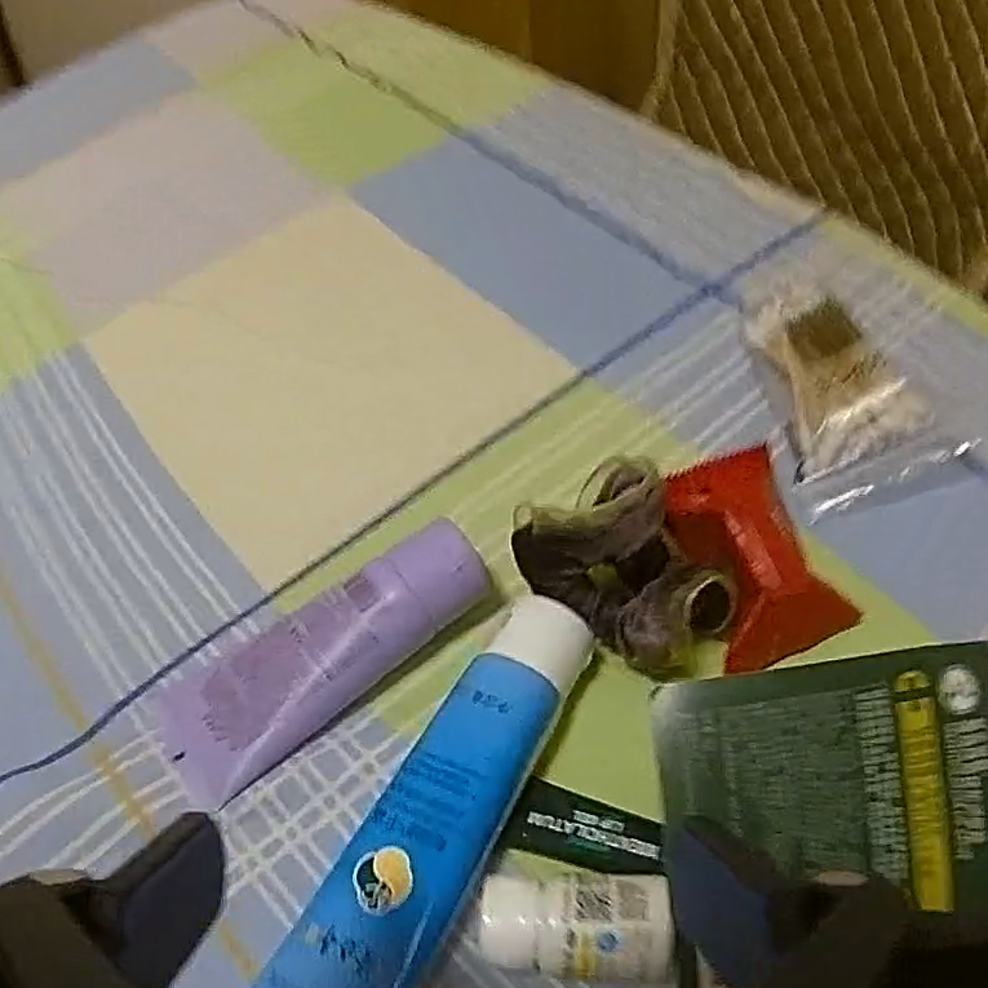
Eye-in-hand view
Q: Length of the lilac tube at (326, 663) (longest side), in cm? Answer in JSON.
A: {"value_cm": 10.9}
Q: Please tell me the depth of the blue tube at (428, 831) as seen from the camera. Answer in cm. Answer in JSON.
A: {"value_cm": 24.2}
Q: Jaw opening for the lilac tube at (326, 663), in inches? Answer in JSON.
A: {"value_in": 1.3}
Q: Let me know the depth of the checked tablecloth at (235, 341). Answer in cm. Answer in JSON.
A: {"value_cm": 37.9}
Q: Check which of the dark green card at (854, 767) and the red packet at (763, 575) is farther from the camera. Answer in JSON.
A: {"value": "red packet"}
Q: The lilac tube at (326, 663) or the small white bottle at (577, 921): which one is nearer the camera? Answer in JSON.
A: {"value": "small white bottle"}
